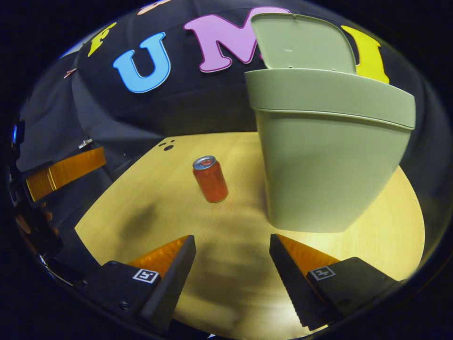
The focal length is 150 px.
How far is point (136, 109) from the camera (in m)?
0.565
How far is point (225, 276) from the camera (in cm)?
20.7
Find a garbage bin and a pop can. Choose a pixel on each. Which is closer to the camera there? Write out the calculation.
Garbage bin: pixel (329, 160), depth: about 13.3 cm
Pop can: pixel (210, 179), depth: about 31.6 cm
Compare the depths: 13.3 < 31.6
Answer: garbage bin
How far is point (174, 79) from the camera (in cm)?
44.2
